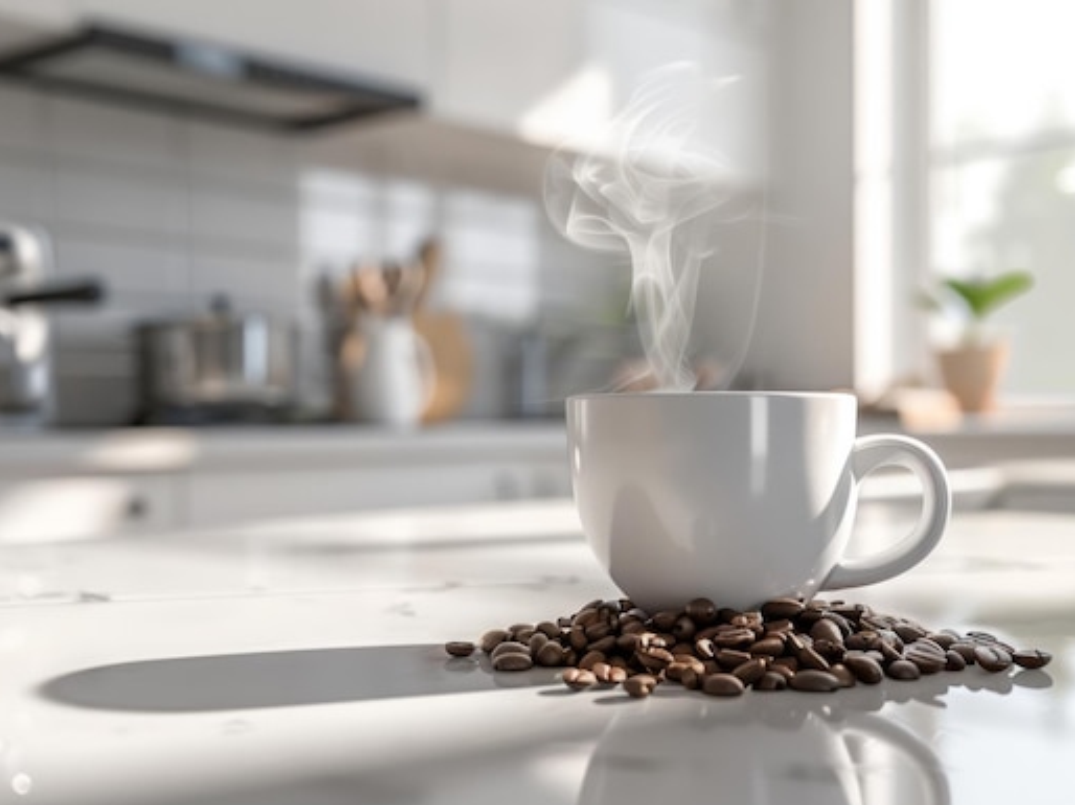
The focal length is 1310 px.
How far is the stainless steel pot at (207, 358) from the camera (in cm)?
264.1
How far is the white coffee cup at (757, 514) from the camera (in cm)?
56.5
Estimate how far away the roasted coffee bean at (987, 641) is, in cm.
55.9
